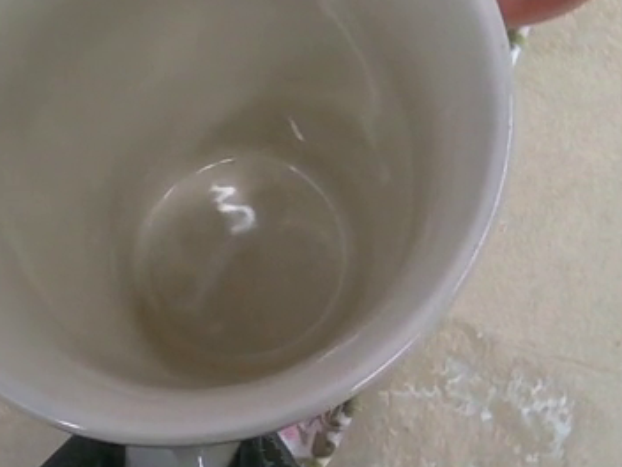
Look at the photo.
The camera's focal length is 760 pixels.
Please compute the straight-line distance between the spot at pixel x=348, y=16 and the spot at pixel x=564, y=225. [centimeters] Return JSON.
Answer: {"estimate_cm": 13.8}
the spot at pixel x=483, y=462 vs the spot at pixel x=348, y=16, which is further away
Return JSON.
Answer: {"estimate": "spot at pixel x=483, y=462"}
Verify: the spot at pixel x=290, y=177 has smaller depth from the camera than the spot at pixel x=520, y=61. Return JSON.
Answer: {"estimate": true}
